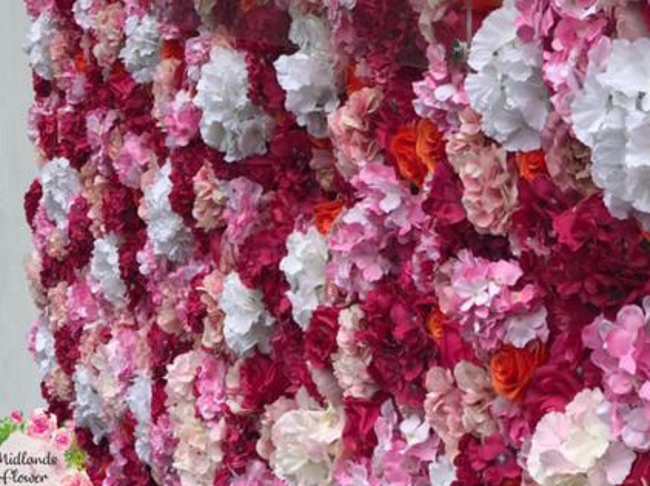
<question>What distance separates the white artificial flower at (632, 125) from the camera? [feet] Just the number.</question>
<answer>6.2</answer>
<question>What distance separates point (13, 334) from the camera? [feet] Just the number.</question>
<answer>15.7</answer>
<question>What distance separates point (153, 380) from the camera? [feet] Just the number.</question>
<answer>11.1</answer>
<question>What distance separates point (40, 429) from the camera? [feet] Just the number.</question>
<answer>12.3</answer>
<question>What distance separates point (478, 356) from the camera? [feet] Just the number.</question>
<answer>7.4</answer>
